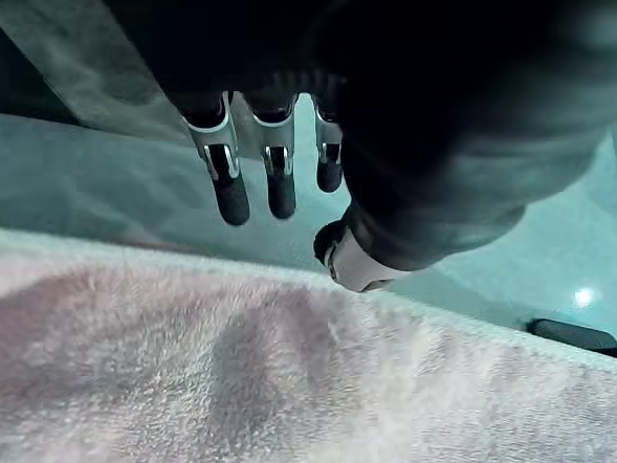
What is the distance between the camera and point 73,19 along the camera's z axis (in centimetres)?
14.7

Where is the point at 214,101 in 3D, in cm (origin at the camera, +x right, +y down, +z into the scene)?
(-2.8, -3.9, 9.6)

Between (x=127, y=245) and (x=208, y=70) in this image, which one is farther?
(x=127, y=245)

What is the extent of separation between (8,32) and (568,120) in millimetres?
232

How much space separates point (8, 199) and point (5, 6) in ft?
0.331

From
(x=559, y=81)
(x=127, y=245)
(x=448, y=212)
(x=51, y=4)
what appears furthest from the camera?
(x=127, y=245)

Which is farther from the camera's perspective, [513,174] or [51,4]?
[51,4]

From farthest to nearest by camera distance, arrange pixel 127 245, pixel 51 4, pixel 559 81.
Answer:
pixel 127 245 → pixel 51 4 → pixel 559 81

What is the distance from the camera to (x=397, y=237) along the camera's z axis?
0.242 ft

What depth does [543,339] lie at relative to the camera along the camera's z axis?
0.185 meters

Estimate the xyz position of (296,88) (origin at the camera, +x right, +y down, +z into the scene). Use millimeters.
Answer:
(-3, -37, 82)

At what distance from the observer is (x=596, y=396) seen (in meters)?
0.183

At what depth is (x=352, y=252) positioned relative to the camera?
0.094 metres

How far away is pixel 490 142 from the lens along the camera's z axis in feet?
0.164

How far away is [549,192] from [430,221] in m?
0.024

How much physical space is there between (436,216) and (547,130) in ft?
0.076

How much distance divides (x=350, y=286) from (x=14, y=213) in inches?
7.90

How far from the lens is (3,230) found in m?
0.166

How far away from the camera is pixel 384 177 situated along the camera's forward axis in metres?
0.064

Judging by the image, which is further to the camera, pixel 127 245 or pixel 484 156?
pixel 127 245

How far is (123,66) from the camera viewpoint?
16.9 centimetres

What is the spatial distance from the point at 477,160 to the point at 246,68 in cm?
5.4

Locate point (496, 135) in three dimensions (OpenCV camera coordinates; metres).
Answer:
(0.029, -0.015, 0.049)
